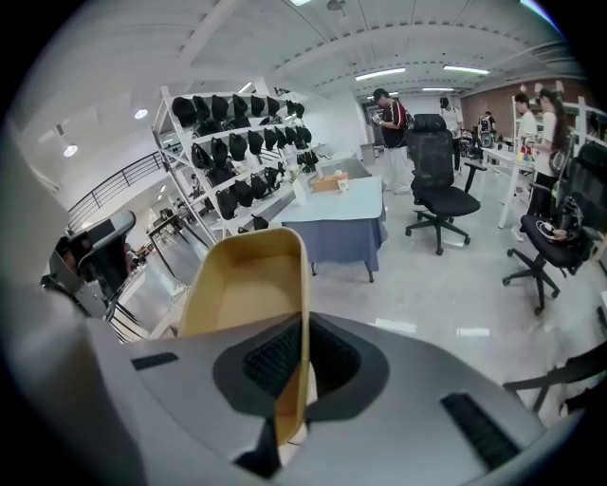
How far from the camera would you say the table at (342,211) is (metres)? Format: JSON
Answer: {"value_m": 0.81}
closer one? the point at (335,290) / the container at (249,302)
Format: JSON
Answer: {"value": "container at (249,302)"}
What's the spatial distance between the point at (388,162) and the table at (342,211) (metres)? Format: JSON
Answer: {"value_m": 2.08}
Is the separation between the point at (252,210) and the camera under 1 m? Format: JSON
Answer: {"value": false}
The point at (312,109) is how far from the camera (metres)? Format: JSON
Answer: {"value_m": 4.13}
How far are the container at (249,302) and the point at (393,186) from each other (metres)? Format: JSON
Answer: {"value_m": 2.81}
The point at (388,162) vs the point at (358,118), which is nearer the lens? Format: JSON
Answer: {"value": "point at (388,162)"}
For this image, determine the depth of the point at (393,186). Answer in metres. Format: JSON
Answer: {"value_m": 2.21}
